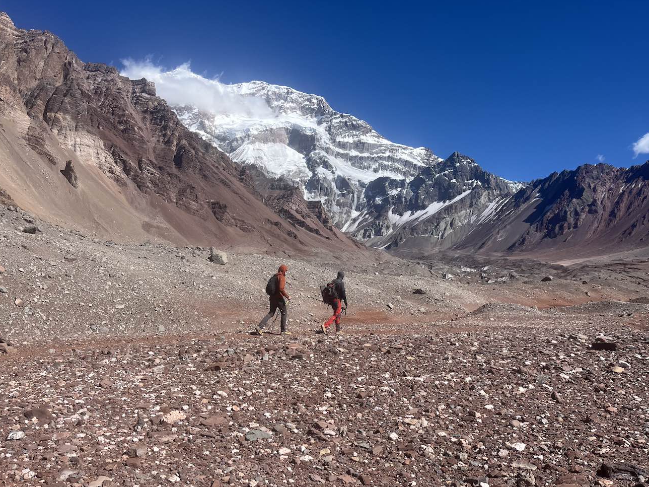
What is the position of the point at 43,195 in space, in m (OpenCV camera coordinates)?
(-33.83, -5.80, 53.68)

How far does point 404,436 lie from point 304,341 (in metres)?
5.00

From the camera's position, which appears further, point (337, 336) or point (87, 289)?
point (87, 289)

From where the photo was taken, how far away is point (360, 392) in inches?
293

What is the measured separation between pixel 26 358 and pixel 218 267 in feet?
61.6

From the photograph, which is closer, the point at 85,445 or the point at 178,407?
the point at 85,445

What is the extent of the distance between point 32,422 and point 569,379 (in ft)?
27.7

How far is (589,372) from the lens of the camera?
27.7 ft

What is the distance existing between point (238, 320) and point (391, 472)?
1625 cm

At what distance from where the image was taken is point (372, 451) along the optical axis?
5.80 meters

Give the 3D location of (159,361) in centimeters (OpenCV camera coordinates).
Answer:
(-317, 228, 864)

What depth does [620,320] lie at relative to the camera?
19.2m

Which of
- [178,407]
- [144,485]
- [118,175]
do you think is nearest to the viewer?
[144,485]

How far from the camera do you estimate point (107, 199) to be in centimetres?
6668

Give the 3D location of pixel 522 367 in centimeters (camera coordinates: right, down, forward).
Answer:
(376, 236, 852)

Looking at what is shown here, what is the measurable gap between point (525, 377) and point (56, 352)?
33.3 feet

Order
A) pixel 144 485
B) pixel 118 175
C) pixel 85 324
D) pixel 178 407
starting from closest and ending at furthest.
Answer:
1. pixel 144 485
2. pixel 178 407
3. pixel 85 324
4. pixel 118 175

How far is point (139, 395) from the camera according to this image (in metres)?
6.96

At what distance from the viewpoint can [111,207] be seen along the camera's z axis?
6563 centimetres

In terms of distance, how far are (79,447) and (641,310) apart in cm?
2984

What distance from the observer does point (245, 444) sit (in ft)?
18.9

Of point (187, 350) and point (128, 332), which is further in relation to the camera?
point (128, 332)

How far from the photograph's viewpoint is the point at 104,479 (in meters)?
4.75
